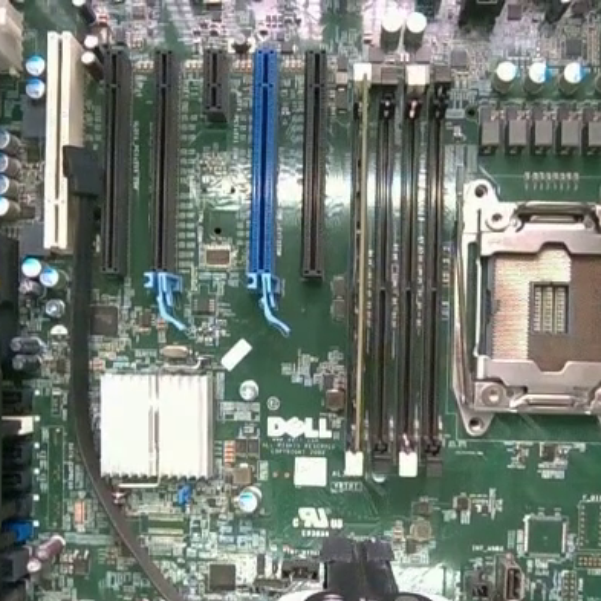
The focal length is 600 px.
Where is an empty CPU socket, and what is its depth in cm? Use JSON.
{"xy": [554, 298], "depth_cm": 24.3}
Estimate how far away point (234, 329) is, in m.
0.250
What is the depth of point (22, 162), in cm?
25.1
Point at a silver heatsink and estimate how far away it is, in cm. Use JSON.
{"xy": [158, 425], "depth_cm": 24.5}
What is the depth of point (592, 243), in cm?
23.7
